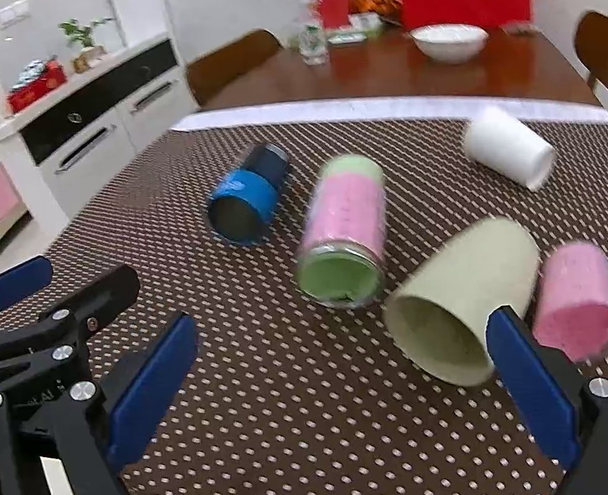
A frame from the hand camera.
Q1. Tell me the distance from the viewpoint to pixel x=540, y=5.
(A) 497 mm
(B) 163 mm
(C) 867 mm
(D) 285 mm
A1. (C) 867 mm

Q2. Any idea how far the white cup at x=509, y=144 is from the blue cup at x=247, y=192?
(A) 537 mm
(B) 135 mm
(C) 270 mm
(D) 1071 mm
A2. (C) 270 mm

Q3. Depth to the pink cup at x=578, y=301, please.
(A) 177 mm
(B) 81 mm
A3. (A) 177 mm

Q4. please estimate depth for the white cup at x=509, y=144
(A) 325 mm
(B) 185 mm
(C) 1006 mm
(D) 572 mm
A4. (A) 325 mm

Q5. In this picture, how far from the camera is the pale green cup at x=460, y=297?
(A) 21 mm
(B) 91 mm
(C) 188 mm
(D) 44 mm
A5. (C) 188 mm

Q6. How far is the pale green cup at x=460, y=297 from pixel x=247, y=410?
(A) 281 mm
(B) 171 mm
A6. (B) 171 mm

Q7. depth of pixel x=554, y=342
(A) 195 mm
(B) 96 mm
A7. (A) 195 mm

